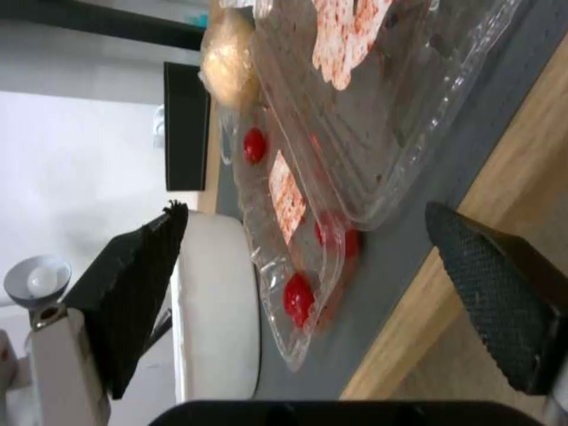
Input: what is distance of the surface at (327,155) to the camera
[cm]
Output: Approx. 19.7 centimeters
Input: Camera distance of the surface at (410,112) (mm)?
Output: Approx. 135 millimeters
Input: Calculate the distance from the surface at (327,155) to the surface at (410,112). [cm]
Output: Approx. 6.9 centimeters
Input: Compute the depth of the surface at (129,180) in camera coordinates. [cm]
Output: Approx. 82.3 centimeters
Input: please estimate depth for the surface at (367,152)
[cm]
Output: Approx. 16.4 centimeters
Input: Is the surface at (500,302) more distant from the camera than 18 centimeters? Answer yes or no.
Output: No
